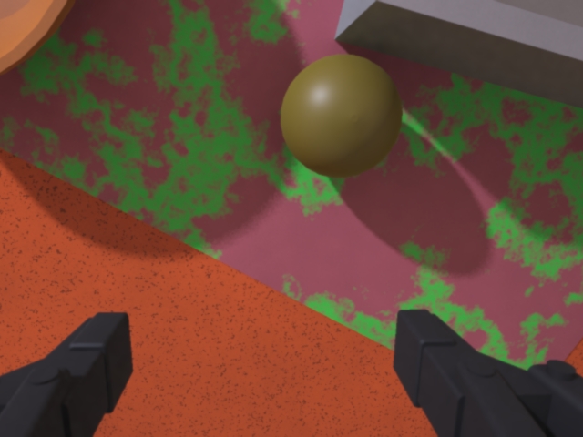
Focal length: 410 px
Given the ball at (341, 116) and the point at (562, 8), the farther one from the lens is the point at (562, 8).
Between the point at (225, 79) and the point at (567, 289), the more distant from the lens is the point at (567, 289).
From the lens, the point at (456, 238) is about 19 centimeters away.
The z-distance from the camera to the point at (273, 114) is 17 centimeters.
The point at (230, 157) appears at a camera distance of 17 centimeters.
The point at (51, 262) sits 17 centimeters from the camera.
